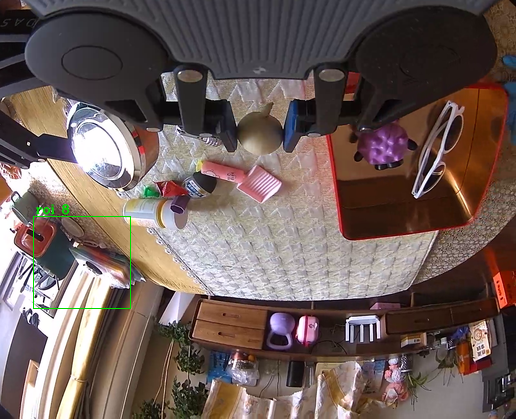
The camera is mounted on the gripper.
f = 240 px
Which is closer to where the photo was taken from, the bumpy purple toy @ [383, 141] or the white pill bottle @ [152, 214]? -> The bumpy purple toy
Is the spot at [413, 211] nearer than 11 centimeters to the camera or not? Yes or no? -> No
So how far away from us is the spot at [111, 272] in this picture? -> ~58.2 centimeters
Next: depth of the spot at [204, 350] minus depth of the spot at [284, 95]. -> ~140.0 centimeters
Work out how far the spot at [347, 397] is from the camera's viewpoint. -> ~117.7 centimeters
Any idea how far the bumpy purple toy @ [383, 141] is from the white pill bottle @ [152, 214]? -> ~31.7 centimeters
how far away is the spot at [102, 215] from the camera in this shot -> ~45.1 centimeters
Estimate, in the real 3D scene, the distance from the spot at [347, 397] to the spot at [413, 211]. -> ~164.9 centimeters
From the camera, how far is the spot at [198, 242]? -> ~44.8 centimeters
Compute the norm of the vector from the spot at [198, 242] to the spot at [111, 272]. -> ~35.9 centimeters
